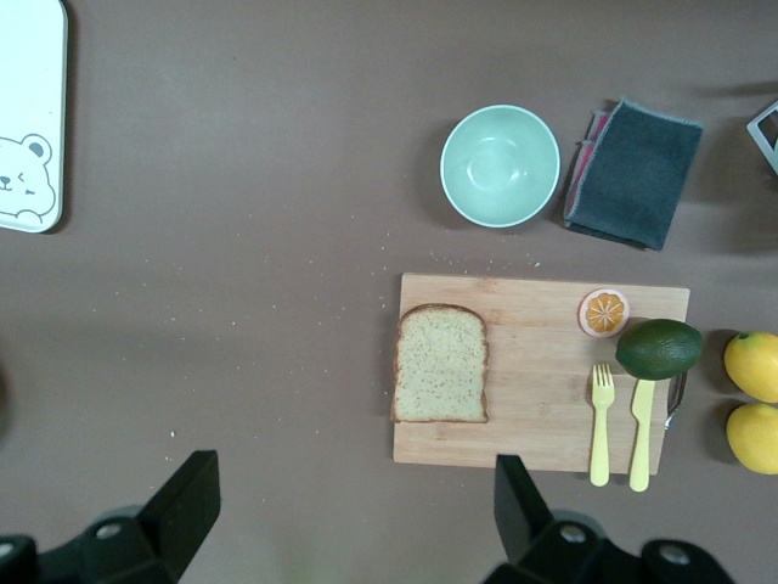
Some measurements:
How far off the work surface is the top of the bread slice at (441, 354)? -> About 3.1 cm
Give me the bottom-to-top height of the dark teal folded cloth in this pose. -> About 2.0 cm
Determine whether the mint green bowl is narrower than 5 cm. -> No
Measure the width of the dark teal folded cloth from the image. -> About 11.1 cm
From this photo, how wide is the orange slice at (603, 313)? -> About 5.5 cm
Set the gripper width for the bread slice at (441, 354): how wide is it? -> About 10.5 cm
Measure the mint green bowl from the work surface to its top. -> About 5.0 cm
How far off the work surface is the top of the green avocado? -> About 7.5 cm
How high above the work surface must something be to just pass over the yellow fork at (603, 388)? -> About 2.4 cm
